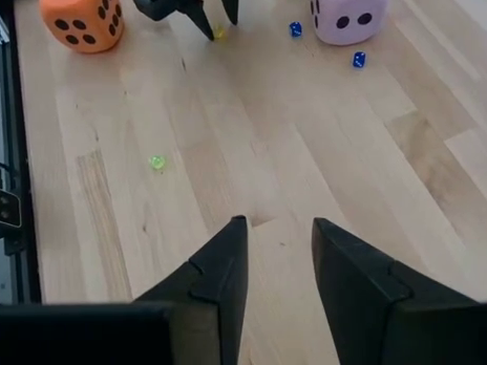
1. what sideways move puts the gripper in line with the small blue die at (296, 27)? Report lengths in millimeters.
It comes to 51 mm right.
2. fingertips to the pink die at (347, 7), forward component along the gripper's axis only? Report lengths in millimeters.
346 mm in the pointing direction.
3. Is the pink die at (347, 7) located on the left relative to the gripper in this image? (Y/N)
N
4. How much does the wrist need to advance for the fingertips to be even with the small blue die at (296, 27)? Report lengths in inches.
Around 16 in forward.
